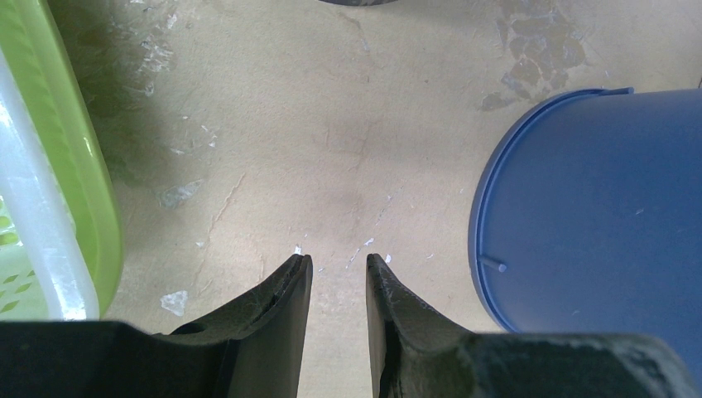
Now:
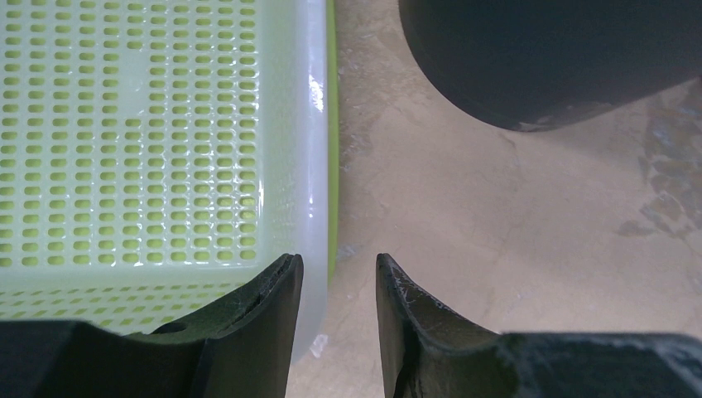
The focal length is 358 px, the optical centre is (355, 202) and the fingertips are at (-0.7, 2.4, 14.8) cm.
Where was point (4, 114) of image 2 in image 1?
out of view
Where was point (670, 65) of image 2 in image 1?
out of view
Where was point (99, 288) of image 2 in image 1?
out of view
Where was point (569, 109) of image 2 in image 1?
out of view
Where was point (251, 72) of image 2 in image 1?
out of view
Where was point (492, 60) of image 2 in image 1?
out of view
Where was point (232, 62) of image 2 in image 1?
out of view
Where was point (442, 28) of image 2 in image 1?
out of view
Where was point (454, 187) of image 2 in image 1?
[295, 91]
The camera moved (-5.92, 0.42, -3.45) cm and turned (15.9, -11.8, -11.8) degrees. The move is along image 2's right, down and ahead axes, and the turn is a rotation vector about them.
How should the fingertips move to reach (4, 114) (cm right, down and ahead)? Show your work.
In image 1: out of view, so can't triangulate
Depth ~ 24.1 cm
Right of the camera ~ -24.0 cm
Down from the camera ~ -6.0 cm
Offset = (right, down, depth) - fingertips = (-24.0, -6.0, 24.1) - (-0.7, 2.4, 14.8) = (-23.3, -8.4, 9.3) cm
Between the fingers? no
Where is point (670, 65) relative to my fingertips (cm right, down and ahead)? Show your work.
In image 1: out of view, so can't triangulate
Depth ~ 17.4 cm
Right of the camera ~ 15.5 cm
Down from the camera ~ -6.8 cm
Offset = (right, down, depth) - fingertips = (15.5, -6.8, 17.4) - (-0.7, 2.4, 14.8) = (16.2, -9.2, 2.6) cm
Between the fingers? no
